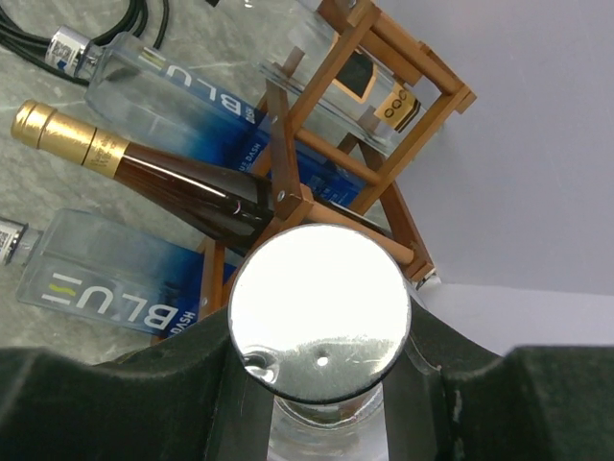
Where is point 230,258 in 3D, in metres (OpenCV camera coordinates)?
(-0.061, 0.023, 0.348)

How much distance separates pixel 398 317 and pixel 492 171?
0.458m

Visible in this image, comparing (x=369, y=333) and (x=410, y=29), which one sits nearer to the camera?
(x=369, y=333)

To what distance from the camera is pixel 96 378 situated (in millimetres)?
44

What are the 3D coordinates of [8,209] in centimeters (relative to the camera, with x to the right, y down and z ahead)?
(-26.0, -1.8, 38.7)

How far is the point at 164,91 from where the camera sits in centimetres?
35.7

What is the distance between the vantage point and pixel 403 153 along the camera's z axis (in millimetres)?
374

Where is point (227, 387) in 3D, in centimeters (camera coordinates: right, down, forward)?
(-1.4, 2.9, 7.8)

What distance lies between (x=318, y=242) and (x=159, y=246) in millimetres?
318

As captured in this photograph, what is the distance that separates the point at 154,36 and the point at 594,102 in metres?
0.440

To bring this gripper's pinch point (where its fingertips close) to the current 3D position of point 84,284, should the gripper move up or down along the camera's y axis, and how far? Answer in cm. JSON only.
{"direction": "down", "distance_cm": 2.2}

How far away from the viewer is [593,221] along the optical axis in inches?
16.29

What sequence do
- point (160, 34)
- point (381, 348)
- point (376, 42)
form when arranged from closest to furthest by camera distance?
point (381, 348)
point (376, 42)
point (160, 34)

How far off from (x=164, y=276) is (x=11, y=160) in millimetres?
176

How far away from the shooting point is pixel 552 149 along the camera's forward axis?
0.408 meters

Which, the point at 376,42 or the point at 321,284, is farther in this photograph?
the point at 376,42

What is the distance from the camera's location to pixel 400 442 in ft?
0.261

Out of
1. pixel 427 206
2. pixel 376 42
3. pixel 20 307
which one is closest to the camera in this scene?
pixel 376 42

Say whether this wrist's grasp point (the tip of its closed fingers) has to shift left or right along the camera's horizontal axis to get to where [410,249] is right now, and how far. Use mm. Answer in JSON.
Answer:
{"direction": "right", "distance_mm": 72}

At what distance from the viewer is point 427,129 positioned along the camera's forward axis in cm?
35.7

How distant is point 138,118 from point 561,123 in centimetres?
39.6

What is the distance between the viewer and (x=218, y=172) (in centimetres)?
32.0

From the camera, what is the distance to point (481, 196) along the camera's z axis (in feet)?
1.667

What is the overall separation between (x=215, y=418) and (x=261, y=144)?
339mm

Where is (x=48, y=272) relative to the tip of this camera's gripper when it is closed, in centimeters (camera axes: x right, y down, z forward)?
(-19.2, 1.2, 16.4)

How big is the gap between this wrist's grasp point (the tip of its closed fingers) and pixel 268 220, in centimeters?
18.9

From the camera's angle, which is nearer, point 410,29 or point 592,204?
point 592,204
